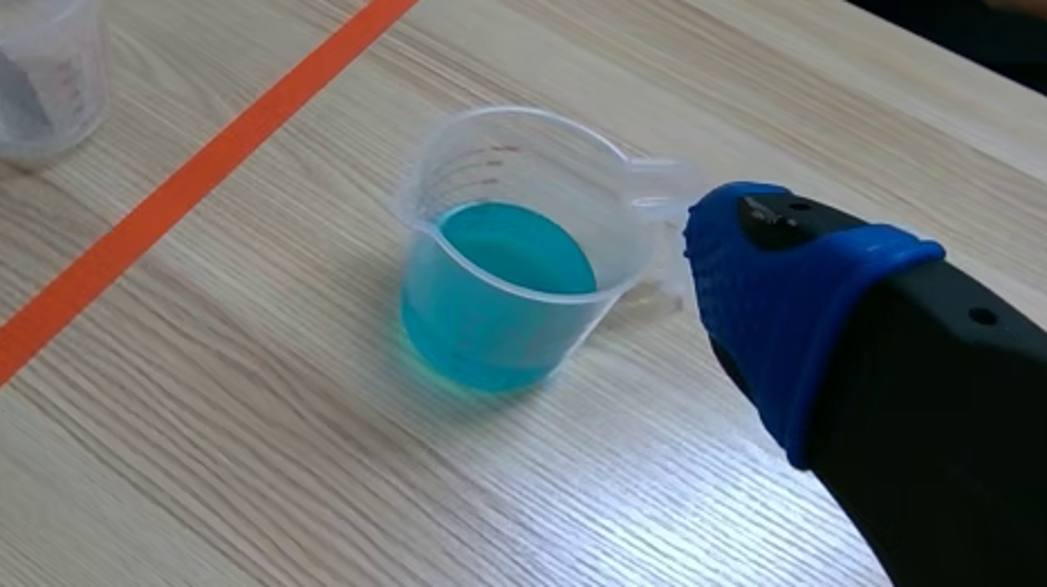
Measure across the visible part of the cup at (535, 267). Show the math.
Real span ≈ 11.2 cm
Edges: (514, 391), (561, 117)
Span in the image = sqrt((561 - 514)^2 + (391 - 117)^2) = 278 px
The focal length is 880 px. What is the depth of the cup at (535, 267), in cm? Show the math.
Depth = focal length * real span / span in the image = 880 * 11.2 / 278 = 35.5 cm
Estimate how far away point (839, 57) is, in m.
0.518
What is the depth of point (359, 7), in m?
0.495
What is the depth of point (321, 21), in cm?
48.6
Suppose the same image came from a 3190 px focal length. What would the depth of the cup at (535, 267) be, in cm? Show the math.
Depth = focal length * real span / span in the image = 3190 * 11.2 / 278 = 128.5 cm
